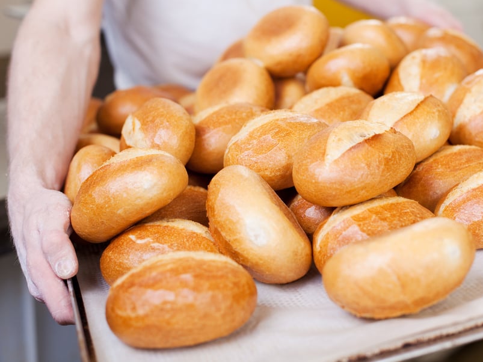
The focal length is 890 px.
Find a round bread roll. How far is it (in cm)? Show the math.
Location: (400, 269)
Opposite edges: (328, 293), (473, 245)
Size in the image = √((473 − 328)² + (293 − 245)²) = 153 px
Actual size ≈ 11.0 cm
Depth = focal length × actual size ÷ size in the image = 890 × 11.0 ÷ 153 = 64.0 cm
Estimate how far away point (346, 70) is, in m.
0.916
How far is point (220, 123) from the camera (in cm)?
83.5
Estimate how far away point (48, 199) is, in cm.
76.6
